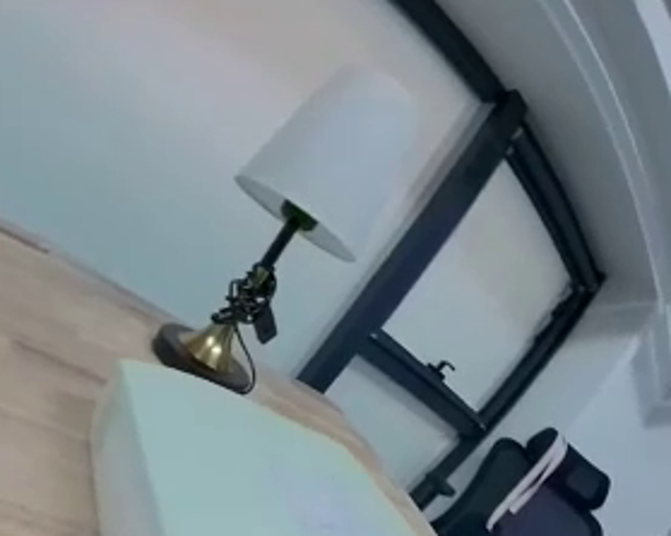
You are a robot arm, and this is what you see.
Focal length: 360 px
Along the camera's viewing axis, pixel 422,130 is 43.7in out.
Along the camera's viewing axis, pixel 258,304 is 15.9in out.
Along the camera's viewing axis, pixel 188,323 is 34.6in out.
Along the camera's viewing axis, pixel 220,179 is 34.0in out.
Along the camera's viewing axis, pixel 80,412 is 7.4in out.
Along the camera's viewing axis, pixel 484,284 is 51.7in out.
